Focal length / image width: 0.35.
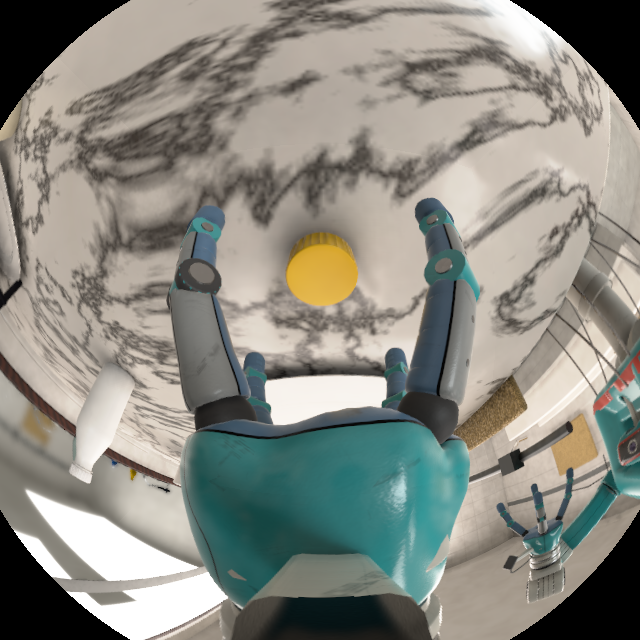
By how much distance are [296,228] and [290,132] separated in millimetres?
64

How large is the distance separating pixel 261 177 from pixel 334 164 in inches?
1.76

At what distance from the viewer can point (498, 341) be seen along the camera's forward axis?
22.0 centimetres

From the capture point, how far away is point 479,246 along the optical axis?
0.142m

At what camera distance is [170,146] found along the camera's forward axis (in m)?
0.091

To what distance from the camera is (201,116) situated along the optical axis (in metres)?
0.082

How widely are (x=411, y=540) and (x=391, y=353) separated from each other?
0.138 metres

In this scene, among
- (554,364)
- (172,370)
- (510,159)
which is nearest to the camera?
(510,159)

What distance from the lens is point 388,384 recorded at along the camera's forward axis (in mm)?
131

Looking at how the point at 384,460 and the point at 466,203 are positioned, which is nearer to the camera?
the point at 384,460

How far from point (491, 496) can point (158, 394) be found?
17.452 ft

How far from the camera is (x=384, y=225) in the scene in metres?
0.137

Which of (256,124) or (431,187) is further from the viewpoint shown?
(431,187)

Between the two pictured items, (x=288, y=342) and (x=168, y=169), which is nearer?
(x=168, y=169)

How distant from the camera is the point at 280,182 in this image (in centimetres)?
11.8

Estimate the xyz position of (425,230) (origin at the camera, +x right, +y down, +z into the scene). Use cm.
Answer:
(4.0, -3.4, 7.5)

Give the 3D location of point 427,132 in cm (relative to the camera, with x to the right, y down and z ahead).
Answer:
(6.6, -11.4, 9.1)

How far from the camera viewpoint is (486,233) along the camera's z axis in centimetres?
13.4

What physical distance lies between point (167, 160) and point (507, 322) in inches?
13.91

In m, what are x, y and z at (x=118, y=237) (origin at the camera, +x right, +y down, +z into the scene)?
(-0.173, -0.071, 0.128)

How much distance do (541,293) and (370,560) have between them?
300 millimetres

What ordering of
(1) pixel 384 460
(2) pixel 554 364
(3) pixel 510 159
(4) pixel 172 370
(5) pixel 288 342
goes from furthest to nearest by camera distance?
(2) pixel 554 364
(4) pixel 172 370
(5) pixel 288 342
(3) pixel 510 159
(1) pixel 384 460

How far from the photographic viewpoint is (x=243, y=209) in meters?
0.128
